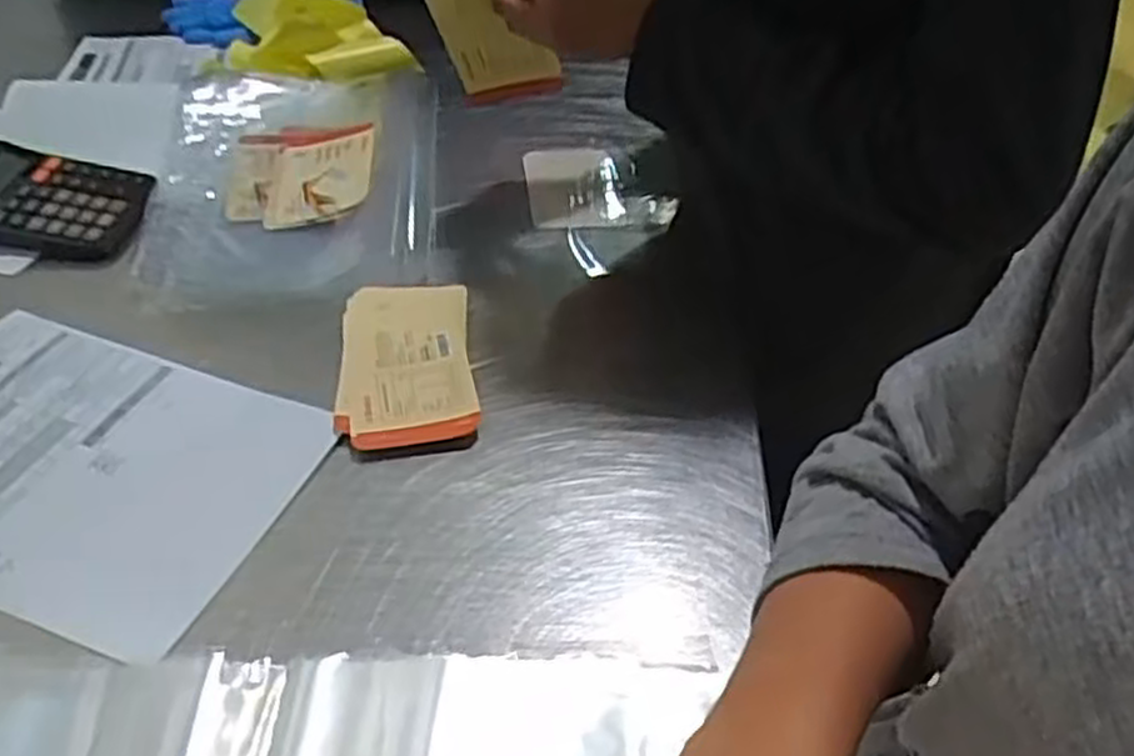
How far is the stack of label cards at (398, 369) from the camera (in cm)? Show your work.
Edge pixels: (407, 287), (407, 448)
Physical size ≈ 11.9 cm
Size in the image = 448 − 287 = 161 px
Focal length ≈ 930 px
Depth = focal length × physical size / size in the image = 930 × 11.9 / 161 = 68.7 cm
